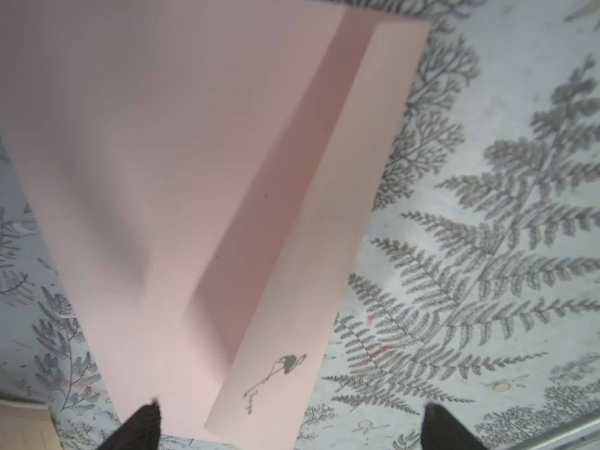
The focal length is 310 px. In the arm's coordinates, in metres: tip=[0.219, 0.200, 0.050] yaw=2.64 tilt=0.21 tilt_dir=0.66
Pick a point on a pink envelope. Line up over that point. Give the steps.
Pink envelope: pixel (195, 106)
Going straight down, the gripper lands at: (299, 347)
Offset right in the picture ~ -0.030 m
Offset up in the picture ~ 0.075 m
Picture right, in the arm's axes = (cos(yaw), sin(yaw)) = (cos(2.64), sin(2.64)) = (-0.877, 0.481)
Picture up, in the arm's axes = (-sin(yaw), cos(yaw)) = (-0.481, -0.877)
Move = offset right * picture right + offset up * picture up = -0.030 * (-0.877, 0.481) + 0.075 * (-0.481, -0.877) = (-0.010, -0.080) m
Goal = tip + move = (0.219, 0.200) + (-0.010, -0.080) = (0.209, 0.120) m
Distance to move = sqrt((-0.010)**2 + (-0.080)**2) = 0.081 m
Lined up before moving (within 0.02 m)? 0.081 >= 0.02, so no
